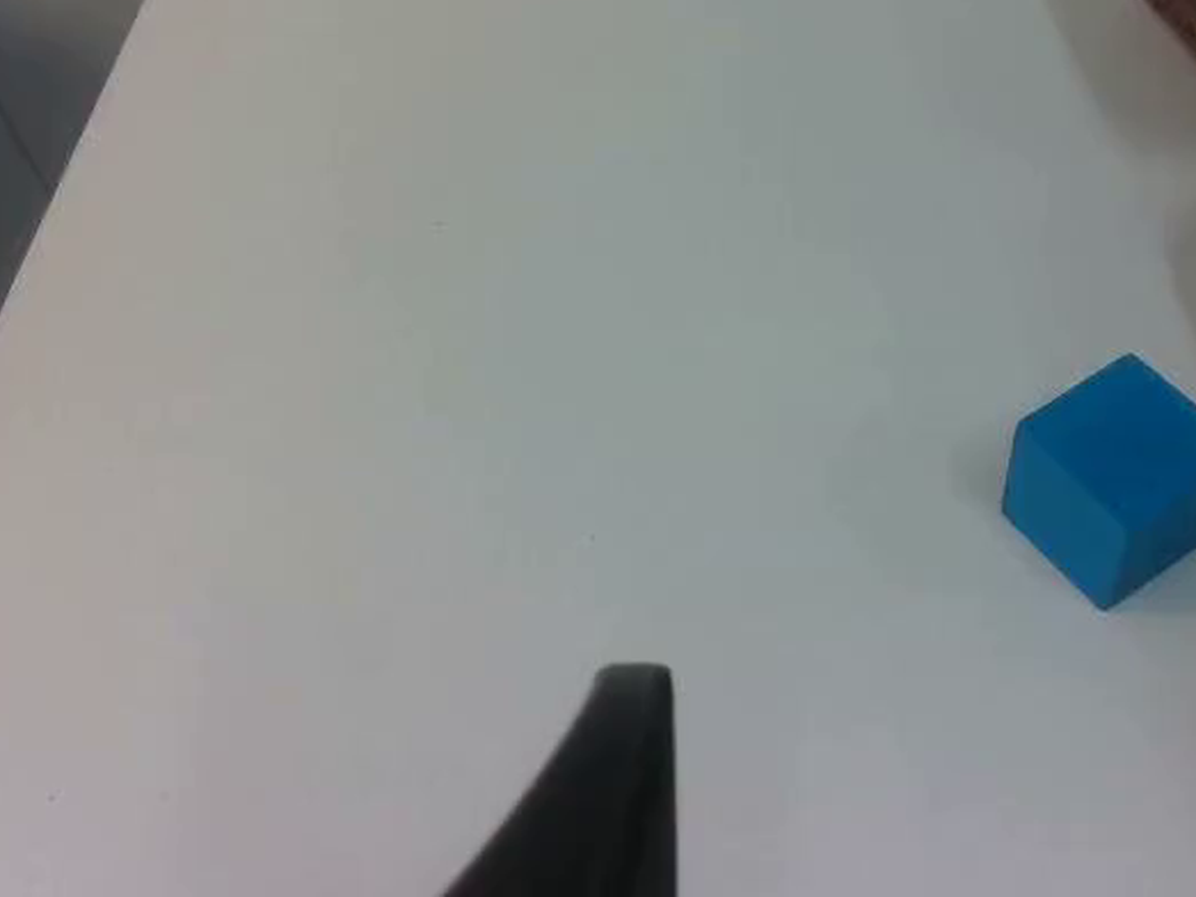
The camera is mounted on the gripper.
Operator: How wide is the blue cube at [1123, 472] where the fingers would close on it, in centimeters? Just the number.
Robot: 6.6
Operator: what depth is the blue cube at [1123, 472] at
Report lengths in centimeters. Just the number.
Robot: 42.0
